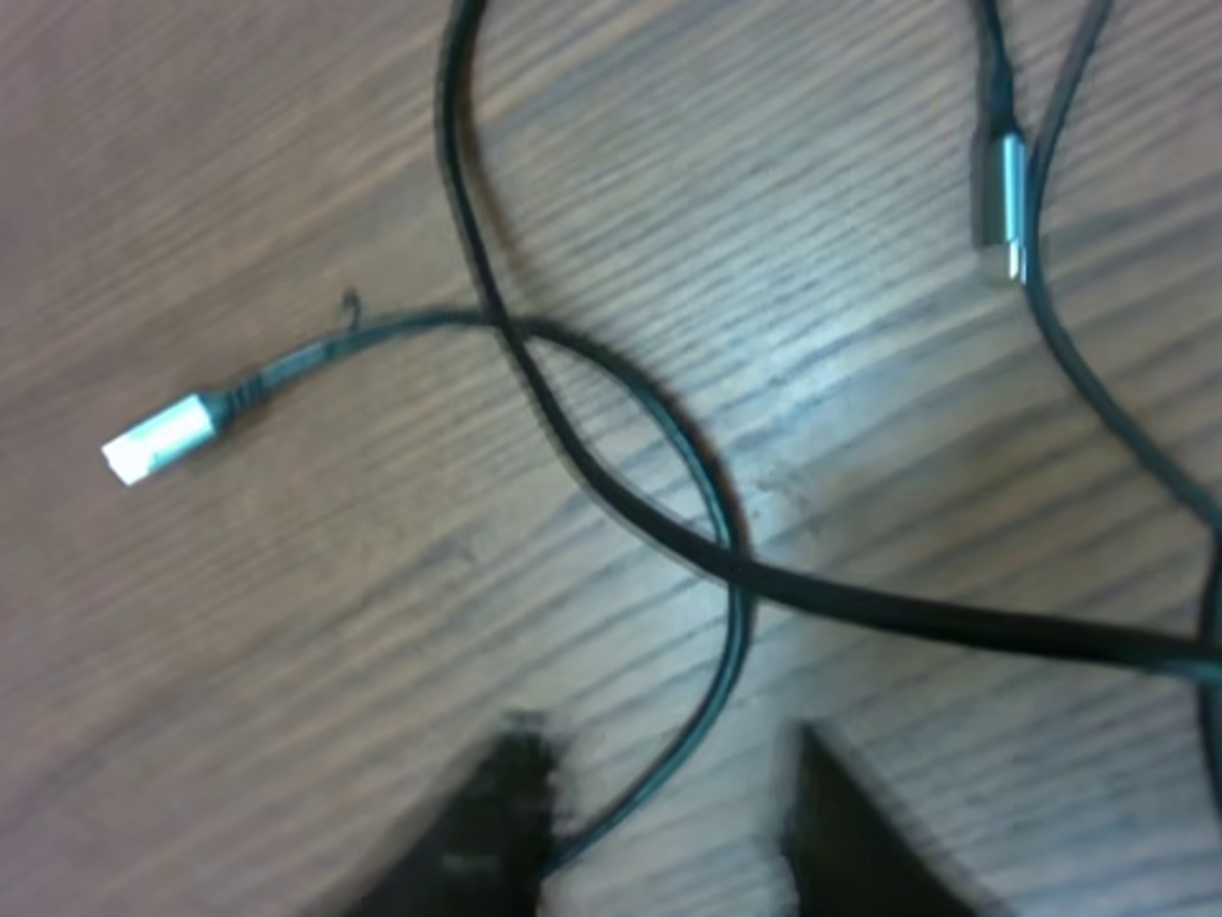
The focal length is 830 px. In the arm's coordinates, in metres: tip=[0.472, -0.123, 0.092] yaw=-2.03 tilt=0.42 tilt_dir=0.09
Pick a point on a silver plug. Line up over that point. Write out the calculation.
Silver plug: pixel (156, 444)
Where the gripper would land: (779, 576)
Offset right in the image ≈ -0.167 m
Offset up in the image ≈ 0.027 m
Image right, in the arm's axes = (cos(yaw), sin(yaw)) = (cos(-2.03), sin(-2.03)) = (-0.443, -0.896)
Image up, in the arm's axes = (-sin(yaw), cos(yaw)) = (0.896, -0.443)
Move = offset right * image right + offset up * image up = -0.167 * (-0.443, -0.896) + 0.027 * (0.896, -0.443) = (0.098, 0.138) m
Target = tip + move = (0.472, -0.123) + (0.098, 0.138) = (0.570, 0.015) m
Distance to move = sqrt(0.098^2 + 0.138^2) = 0.169 m
Lined up before the move (within 0.02 m)? 0.169 >= 0.02, so no
